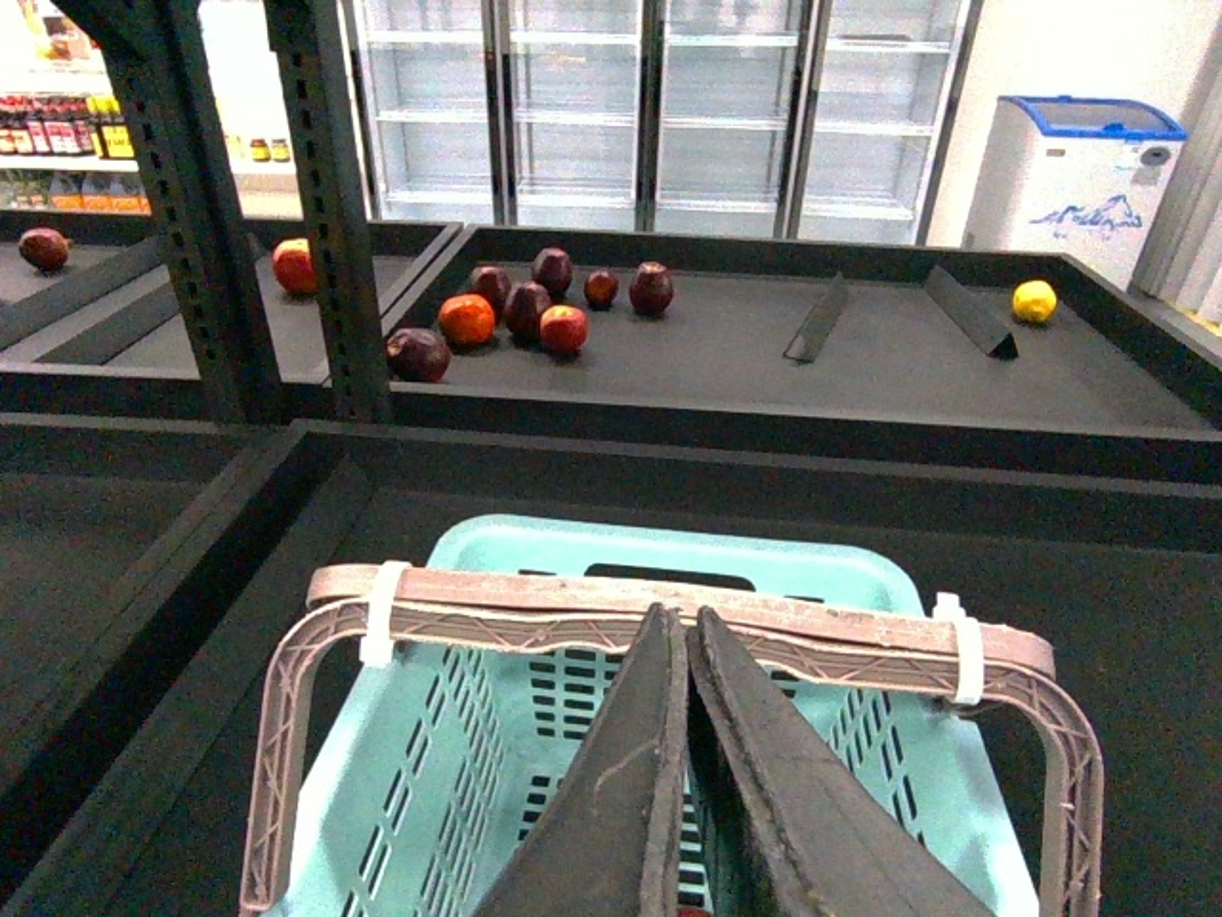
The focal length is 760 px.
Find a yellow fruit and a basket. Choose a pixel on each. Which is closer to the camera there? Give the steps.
Yellow fruit: pixel (1033, 298), depth ≈ 123.7 cm
Basket: pixel (573, 554), depth ≈ 46.7 cm
Compare the depths: 46.7 < 123.7
Answer: basket
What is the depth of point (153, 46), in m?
0.625
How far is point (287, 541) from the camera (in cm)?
68.7
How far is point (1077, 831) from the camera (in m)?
0.248
